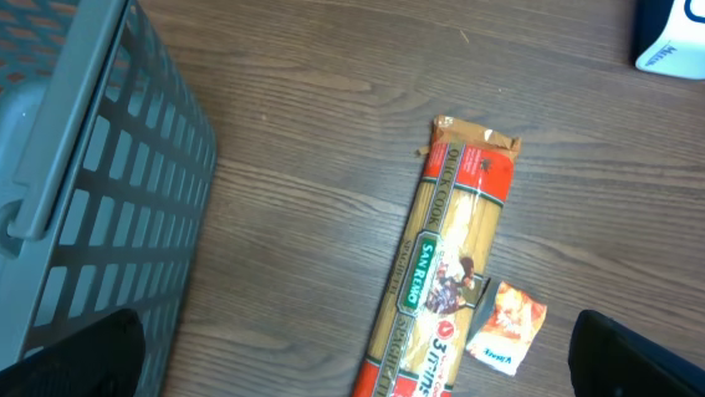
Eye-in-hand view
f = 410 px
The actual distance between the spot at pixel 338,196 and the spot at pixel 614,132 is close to 308mm.
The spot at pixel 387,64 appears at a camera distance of 443mm.
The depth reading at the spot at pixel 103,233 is 218mm.
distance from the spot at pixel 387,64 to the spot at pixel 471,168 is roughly 152mm
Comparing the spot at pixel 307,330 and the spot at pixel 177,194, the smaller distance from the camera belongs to the spot at pixel 177,194.
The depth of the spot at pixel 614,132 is 435mm.
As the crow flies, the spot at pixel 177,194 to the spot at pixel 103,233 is 102mm.
